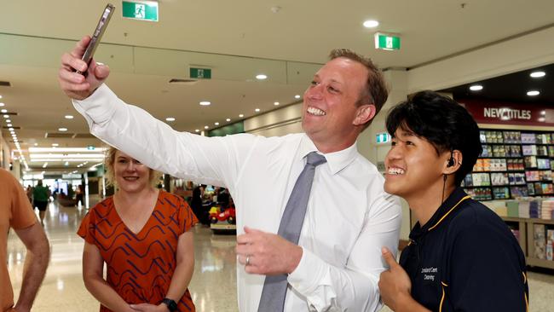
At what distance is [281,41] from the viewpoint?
7406mm

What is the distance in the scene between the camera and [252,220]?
1629mm

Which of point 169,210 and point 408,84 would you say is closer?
point 169,210

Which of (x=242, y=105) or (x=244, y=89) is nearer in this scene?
(x=244, y=89)

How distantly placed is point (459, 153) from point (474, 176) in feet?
30.5

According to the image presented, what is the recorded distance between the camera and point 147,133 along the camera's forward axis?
1.38m

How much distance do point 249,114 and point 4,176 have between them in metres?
12.5

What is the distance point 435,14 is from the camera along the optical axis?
6.24 meters

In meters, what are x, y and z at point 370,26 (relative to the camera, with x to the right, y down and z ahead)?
(1.31, -1.82, 6.73)

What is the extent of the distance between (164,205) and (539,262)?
21.1 ft

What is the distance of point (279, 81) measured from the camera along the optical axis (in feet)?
28.7

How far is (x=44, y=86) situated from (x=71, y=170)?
51922mm

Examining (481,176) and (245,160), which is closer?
(245,160)

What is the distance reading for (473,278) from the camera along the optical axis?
1.19 meters

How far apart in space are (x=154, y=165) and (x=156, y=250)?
0.92 metres

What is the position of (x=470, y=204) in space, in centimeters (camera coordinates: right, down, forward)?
(56, 14, 138)

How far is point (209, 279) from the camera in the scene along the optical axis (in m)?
6.62

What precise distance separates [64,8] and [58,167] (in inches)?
1954

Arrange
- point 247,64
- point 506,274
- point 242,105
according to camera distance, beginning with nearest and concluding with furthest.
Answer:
point 506,274, point 247,64, point 242,105

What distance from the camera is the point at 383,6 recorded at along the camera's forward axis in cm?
592

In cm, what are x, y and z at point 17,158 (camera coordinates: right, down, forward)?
(-1677, 19, 3091)

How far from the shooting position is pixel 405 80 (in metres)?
9.59

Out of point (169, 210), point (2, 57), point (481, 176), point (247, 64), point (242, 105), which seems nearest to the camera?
point (169, 210)
